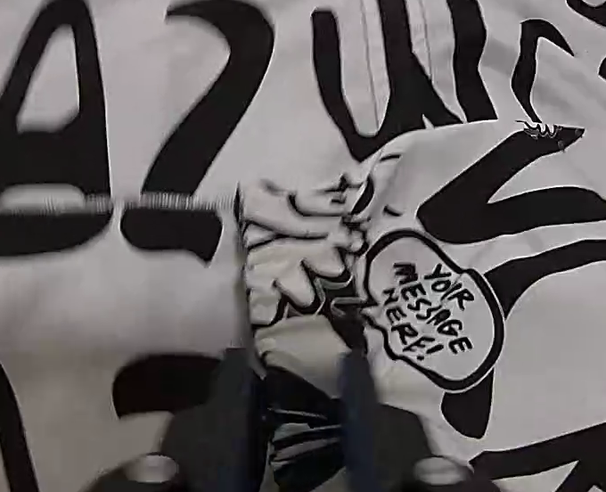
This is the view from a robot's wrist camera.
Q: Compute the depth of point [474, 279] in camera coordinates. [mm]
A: 158
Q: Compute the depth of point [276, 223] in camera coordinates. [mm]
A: 149
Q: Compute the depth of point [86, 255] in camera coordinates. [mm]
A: 142
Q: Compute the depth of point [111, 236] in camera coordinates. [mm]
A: 146
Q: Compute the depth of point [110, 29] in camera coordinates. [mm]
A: 172
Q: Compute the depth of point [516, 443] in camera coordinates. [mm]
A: 139
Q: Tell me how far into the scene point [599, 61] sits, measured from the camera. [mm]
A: 230
